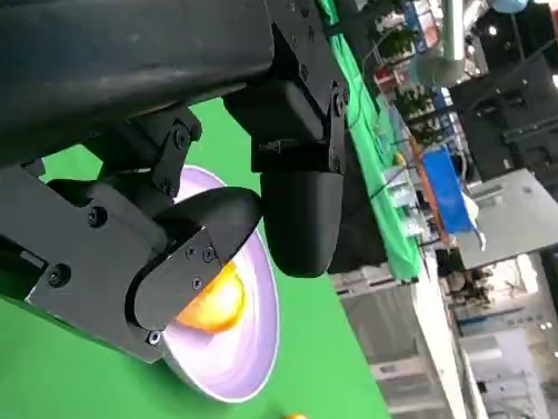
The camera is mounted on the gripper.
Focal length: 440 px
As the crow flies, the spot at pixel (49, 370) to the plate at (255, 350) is 20.7 cm.
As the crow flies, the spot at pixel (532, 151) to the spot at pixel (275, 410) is 227.9 cm.
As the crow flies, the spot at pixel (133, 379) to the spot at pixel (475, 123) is 252.4 cm.
